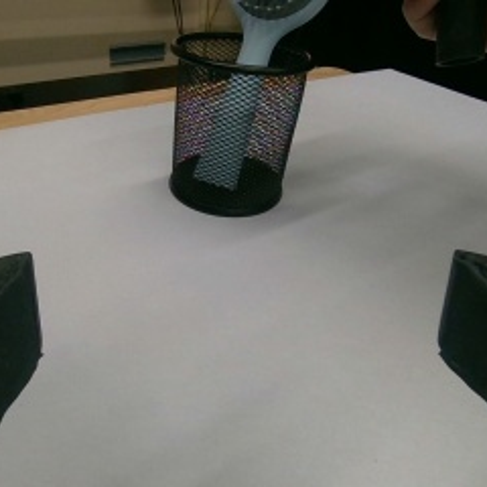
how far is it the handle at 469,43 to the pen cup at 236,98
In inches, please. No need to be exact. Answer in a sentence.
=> A string stretched from the handle at 469,43 to the pen cup at 236,98 would measure 5 in.
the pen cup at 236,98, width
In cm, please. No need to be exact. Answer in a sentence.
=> The pen cup at 236,98 is approximately 8 cm in width.
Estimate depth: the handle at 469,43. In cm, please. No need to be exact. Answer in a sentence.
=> From the lens, the handle at 469,43 is about 24 cm away.
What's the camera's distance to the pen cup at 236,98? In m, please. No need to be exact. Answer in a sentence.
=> The pen cup at 236,98 is at a depth of 0.25 m.
